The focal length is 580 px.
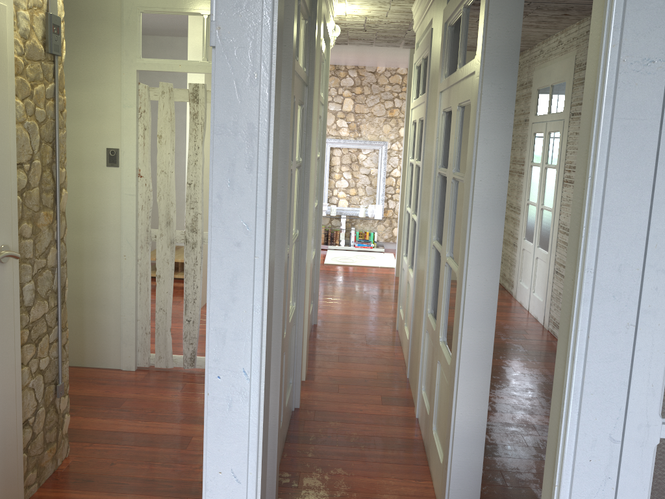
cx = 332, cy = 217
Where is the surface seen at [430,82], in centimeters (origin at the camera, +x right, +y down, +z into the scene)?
(68, -93, 400)

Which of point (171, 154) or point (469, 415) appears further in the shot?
point (171, 154)

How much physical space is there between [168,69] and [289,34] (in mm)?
1918

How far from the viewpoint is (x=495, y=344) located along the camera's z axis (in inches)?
207

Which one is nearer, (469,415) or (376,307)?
(469,415)

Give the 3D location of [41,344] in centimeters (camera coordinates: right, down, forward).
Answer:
(-140, 61, 277)

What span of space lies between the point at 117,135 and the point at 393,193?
612cm

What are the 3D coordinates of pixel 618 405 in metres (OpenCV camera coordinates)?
(0.62, 0.41, 1.24)

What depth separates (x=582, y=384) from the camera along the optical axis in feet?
4.08

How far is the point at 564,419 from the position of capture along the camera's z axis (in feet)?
4.21

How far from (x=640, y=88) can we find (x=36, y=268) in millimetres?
2582

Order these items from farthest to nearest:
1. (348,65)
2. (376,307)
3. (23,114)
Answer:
(348,65) > (376,307) > (23,114)

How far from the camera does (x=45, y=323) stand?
280cm

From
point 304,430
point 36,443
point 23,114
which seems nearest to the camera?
point 23,114

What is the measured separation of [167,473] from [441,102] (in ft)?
8.43

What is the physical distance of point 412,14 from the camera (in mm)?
5472

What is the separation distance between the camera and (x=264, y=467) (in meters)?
1.38

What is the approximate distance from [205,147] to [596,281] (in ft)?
16.2

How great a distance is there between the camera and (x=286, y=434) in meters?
3.40

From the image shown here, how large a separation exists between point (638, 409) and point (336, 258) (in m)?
7.46

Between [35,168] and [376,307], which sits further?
[376,307]

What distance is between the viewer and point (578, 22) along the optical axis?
538 cm

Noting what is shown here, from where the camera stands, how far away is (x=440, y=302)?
10.1ft
